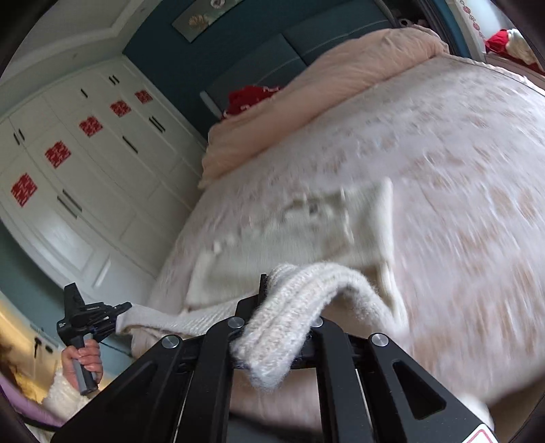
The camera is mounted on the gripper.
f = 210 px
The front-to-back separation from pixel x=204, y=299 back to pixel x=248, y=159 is 661 mm.
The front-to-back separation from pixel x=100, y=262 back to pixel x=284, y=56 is 286 mm.
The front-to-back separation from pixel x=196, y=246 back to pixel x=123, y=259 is 434 mm.
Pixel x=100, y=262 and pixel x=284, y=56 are 2098 mm apart.
